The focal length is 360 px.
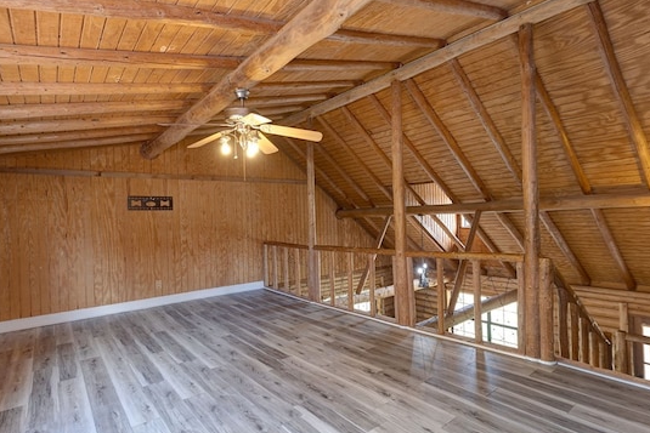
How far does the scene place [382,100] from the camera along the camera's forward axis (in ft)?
17.5

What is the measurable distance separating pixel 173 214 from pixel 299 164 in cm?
286

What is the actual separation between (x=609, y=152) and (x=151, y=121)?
18.1 ft

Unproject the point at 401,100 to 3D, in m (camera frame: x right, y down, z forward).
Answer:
(0.98, -1.50, 4.58)

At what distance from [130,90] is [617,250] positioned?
22.5 ft

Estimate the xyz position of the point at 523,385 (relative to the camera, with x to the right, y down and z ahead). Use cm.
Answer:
(159, 135, 286)

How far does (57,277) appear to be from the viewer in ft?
17.0

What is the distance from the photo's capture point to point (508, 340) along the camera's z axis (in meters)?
8.60

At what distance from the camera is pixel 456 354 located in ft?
11.5

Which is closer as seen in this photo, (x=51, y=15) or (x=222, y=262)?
(x=51, y=15)

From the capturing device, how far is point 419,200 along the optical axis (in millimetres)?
7154

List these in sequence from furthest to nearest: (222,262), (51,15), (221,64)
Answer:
(222,262) > (221,64) > (51,15)

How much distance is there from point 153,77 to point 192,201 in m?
3.46

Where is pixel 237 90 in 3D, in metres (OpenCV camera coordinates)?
(-0.82, -1.18, 3.33)

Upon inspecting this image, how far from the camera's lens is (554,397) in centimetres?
266

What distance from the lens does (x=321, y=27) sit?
2453mm

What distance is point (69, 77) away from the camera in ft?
9.47

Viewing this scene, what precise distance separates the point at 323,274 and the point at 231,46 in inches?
252

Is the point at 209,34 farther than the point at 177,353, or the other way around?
the point at 177,353

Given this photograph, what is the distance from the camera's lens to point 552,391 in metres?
2.75

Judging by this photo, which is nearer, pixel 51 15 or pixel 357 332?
pixel 51 15

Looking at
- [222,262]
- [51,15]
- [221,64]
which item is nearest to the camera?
[51,15]

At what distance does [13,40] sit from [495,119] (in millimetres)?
4749
